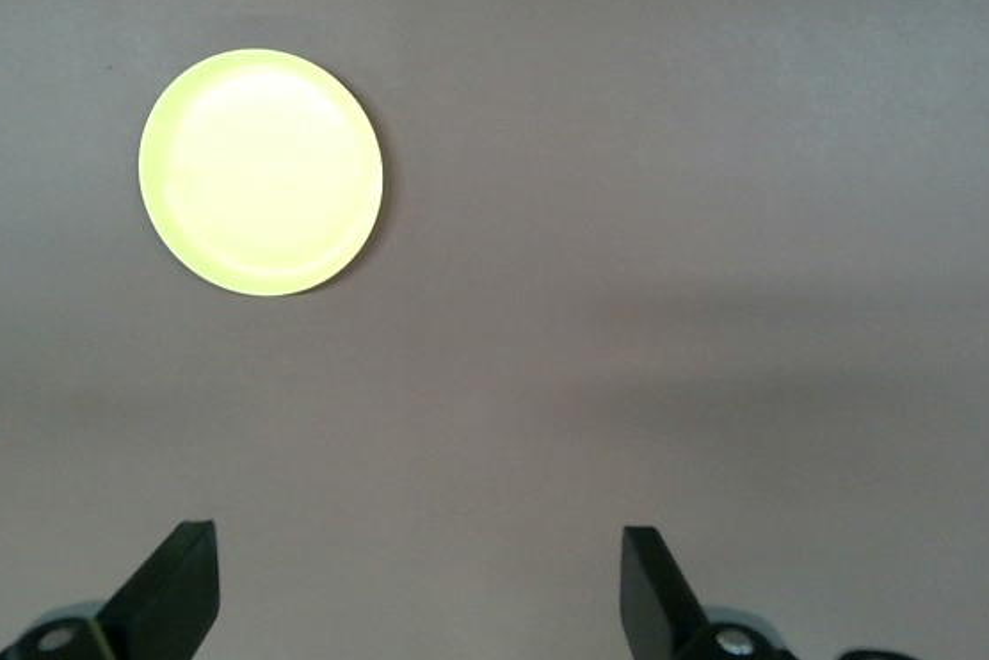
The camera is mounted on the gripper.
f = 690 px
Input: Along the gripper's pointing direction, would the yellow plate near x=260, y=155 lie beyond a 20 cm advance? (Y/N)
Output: Y
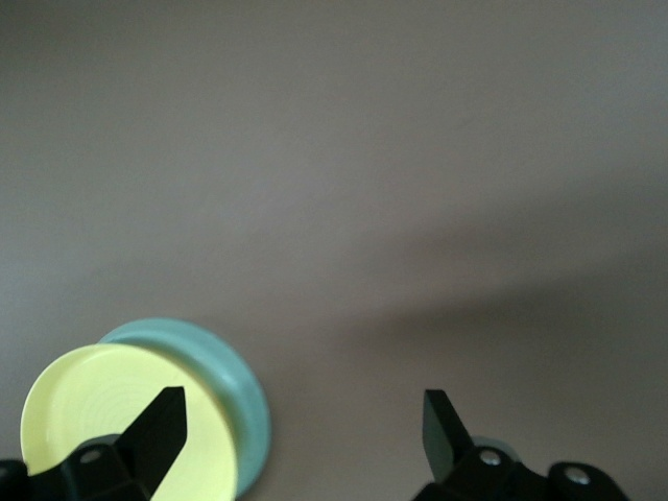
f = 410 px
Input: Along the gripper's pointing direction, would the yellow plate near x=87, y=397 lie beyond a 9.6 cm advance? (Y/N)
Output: Y
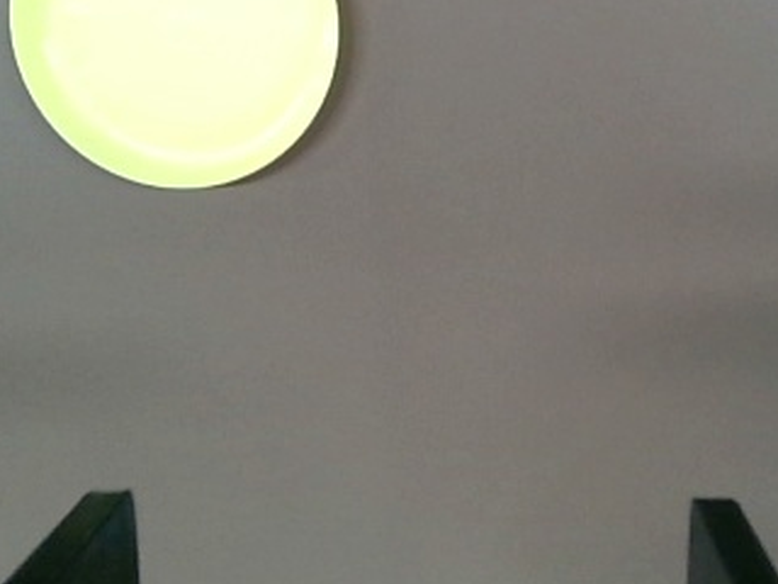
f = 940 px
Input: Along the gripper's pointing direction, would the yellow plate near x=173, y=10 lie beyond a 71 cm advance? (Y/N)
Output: N
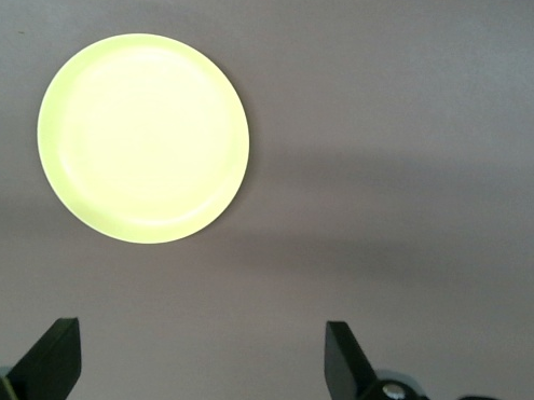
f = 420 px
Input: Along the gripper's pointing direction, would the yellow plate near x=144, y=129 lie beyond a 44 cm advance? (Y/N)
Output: N
